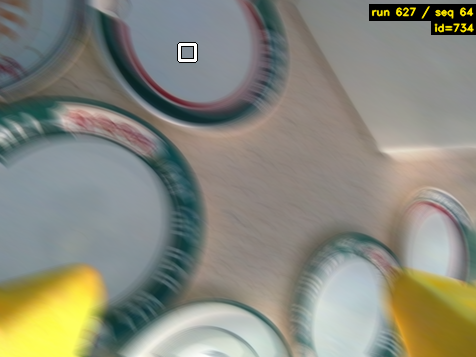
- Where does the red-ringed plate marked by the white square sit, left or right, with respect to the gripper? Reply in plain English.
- Looks like left.
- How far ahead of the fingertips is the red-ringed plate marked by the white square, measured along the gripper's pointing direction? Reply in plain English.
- 22.0 cm.
